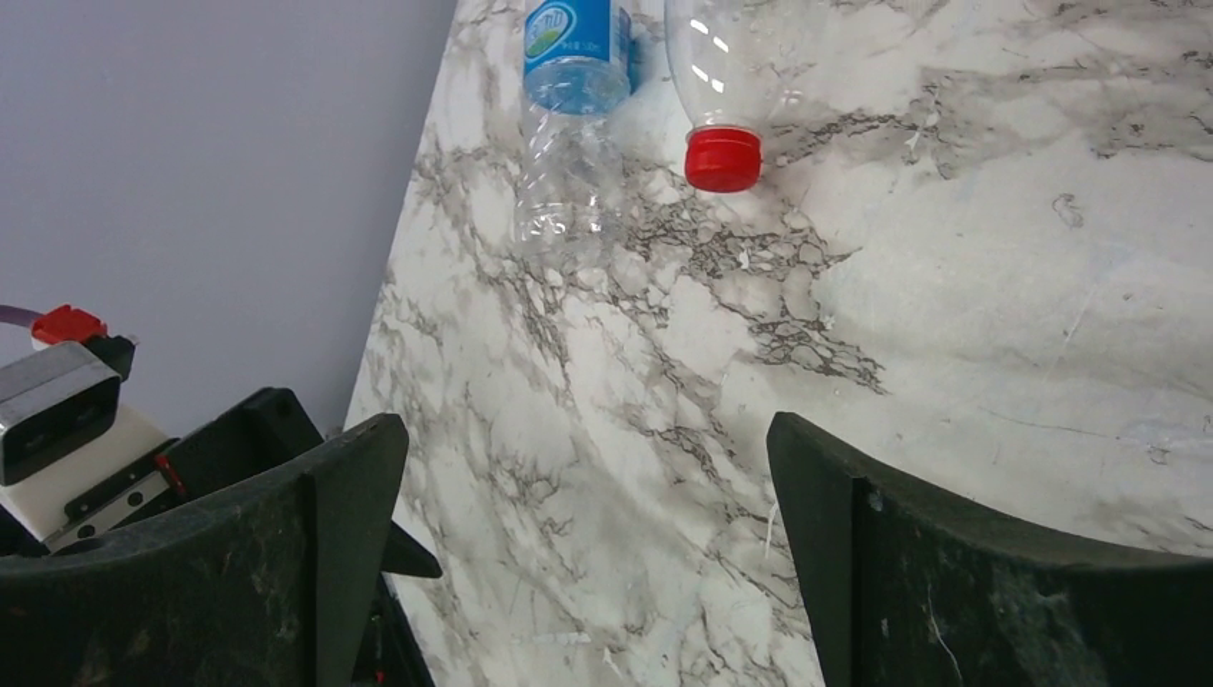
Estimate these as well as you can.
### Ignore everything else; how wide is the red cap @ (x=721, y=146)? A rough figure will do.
3 cm

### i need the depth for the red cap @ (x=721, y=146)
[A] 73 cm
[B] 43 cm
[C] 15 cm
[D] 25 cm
D

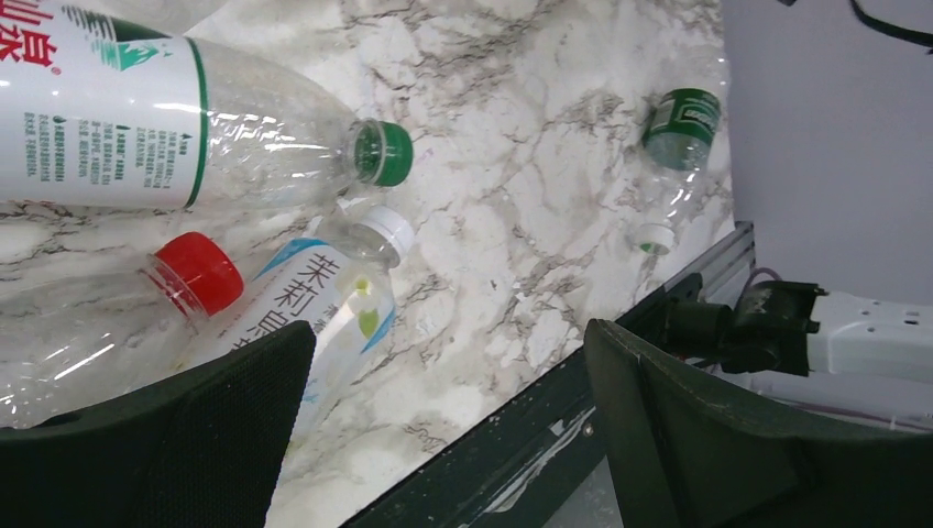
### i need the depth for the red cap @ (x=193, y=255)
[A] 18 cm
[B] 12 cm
A

